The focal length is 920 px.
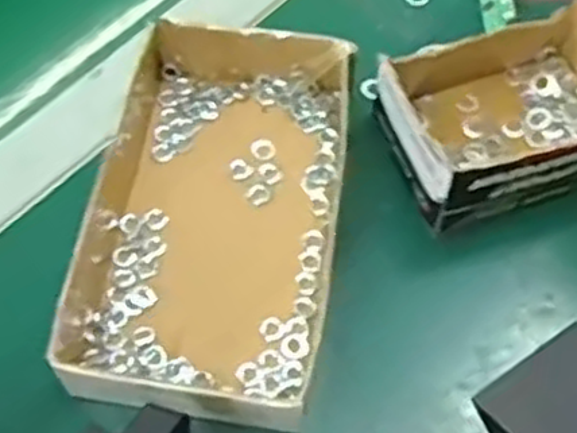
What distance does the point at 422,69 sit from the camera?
44.4 cm

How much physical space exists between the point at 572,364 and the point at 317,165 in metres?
0.194

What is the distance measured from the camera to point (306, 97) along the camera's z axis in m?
0.450

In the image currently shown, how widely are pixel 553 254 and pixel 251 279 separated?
138 millimetres

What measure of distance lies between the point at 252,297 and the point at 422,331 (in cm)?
7.7

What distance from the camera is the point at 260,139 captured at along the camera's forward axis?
0.440 metres

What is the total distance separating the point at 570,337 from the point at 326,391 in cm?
14.4

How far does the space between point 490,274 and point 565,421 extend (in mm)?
183

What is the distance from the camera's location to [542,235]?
42.9cm

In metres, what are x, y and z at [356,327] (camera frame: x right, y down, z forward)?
(0.029, 0.049, 0.408)

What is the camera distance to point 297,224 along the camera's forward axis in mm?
419

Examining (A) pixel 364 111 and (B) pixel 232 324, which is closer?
(B) pixel 232 324

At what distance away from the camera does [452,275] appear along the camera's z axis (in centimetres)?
42.2

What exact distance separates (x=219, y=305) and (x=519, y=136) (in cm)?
16.2

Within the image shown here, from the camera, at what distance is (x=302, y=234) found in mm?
416

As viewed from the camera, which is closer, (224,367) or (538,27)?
(224,367)

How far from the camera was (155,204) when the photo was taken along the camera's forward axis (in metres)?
0.424

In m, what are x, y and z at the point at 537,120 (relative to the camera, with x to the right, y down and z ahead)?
(0.116, -0.045, 0.440)

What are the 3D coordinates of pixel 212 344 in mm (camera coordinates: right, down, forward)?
(-33, 54, 390)

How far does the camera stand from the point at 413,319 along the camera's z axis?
0.415 meters
